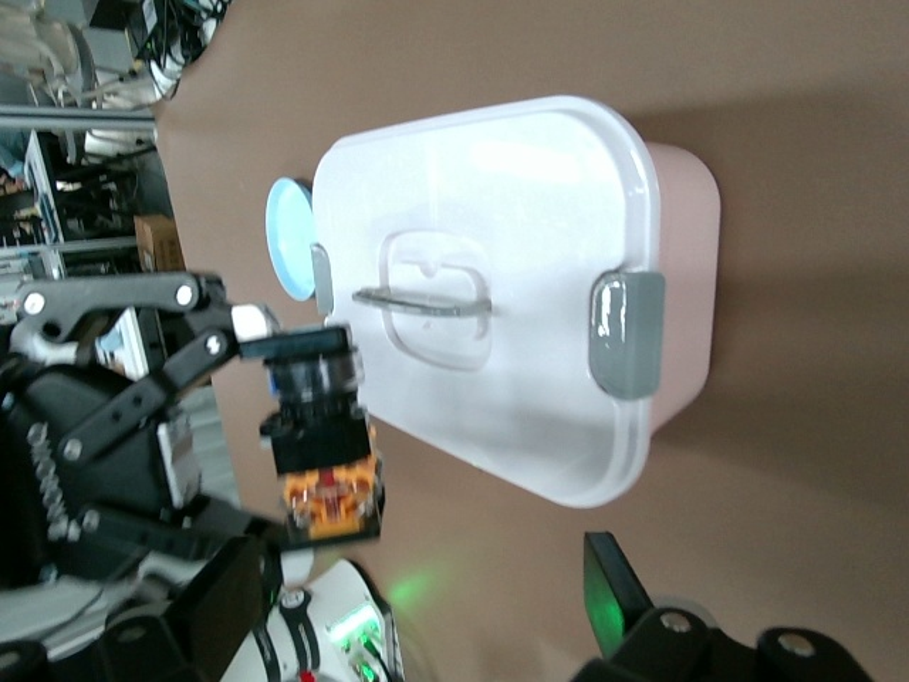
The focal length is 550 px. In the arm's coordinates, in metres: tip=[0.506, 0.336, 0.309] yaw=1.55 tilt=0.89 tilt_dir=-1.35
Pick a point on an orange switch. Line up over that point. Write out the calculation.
Orange switch: pixel (325, 436)
Where the gripper would land: (804, 339)
Offset right in the picture ~ -0.038 m
Offset up in the picture ~ 0.024 m, after correcting for the viewing angle (in raw pixels, the point is below the landing spot)
Picture right, in the arm's axes = (cos(yaw), sin(yaw)) = (cos(1.55), sin(1.55)) = (0.021, 1.000)
Picture up, in the arm's axes = (-sin(yaw), cos(yaw)) = (-1.000, 0.021)
Move = offset right * picture right + offset up * picture up = -0.038 * (0.021, 1.000) + 0.024 * (-1.000, 0.021) = (-0.025, -0.037) m
Goal = tip + move = (0.506, 0.336) + (-0.025, -0.037) = (0.481, 0.299) m
Length of the move = sqrt((-0.025)**2 + (-0.037)**2) = 0.045 m
Lined up already (within 0.02 m)? 0.045 >= 0.02, so no
